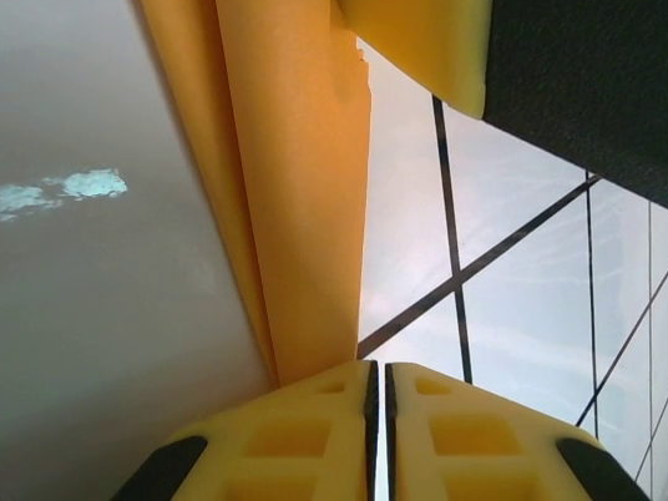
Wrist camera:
[INFO] in-plane offset from the gripper axis to the sheet at 292,152: Left 14 mm and up 45 mm.
[INFO] camera range to the sheet at 292,152: 77 mm.
